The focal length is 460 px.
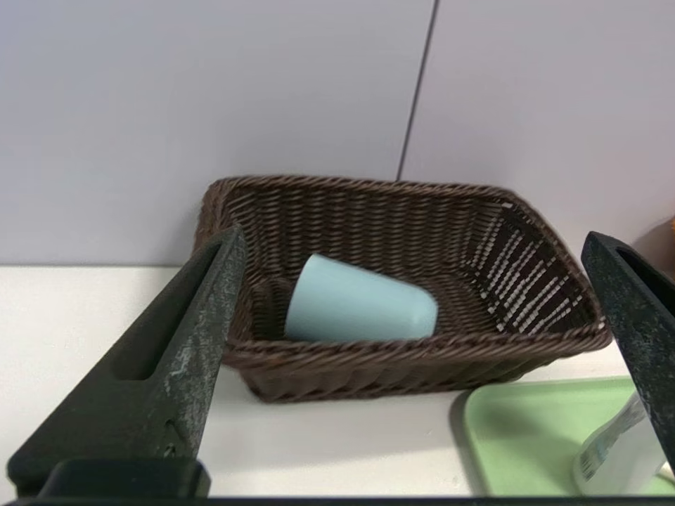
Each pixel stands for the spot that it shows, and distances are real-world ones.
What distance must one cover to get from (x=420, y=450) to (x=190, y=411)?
281 millimetres

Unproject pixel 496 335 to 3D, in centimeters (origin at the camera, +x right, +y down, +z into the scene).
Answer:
(10.5, 5.4, 28.9)

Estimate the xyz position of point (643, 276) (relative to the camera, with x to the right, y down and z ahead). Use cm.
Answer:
(6.8, 0.5, 9.5)

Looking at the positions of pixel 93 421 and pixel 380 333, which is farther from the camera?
pixel 380 333

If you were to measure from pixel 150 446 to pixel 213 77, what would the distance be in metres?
0.331

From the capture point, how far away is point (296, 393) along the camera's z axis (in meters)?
0.330

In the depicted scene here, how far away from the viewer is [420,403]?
358 millimetres

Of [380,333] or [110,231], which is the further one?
[110,231]

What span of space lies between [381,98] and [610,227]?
315mm

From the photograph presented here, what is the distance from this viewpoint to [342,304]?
0.325 m

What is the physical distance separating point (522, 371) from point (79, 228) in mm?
399

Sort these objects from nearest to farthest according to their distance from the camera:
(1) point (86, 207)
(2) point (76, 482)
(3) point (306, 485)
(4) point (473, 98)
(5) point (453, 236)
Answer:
(2) point (76, 482), (3) point (306, 485), (4) point (473, 98), (1) point (86, 207), (5) point (453, 236)

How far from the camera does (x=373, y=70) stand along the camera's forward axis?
0.358 m

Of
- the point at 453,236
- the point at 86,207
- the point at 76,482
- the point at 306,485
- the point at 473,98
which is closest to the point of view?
the point at 76,482

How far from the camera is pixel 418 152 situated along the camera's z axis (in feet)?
1.336

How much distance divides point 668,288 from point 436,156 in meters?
0.337

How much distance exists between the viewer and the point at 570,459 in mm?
325

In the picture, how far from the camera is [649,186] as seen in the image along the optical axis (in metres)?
0.458

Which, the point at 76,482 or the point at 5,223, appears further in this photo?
the point at 5,223

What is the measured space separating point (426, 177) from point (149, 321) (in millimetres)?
368

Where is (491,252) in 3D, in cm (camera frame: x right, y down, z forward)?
(15.7, 0.0, 44.6)

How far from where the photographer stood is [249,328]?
15.05 inches

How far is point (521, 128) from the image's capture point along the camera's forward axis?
1.318 feet
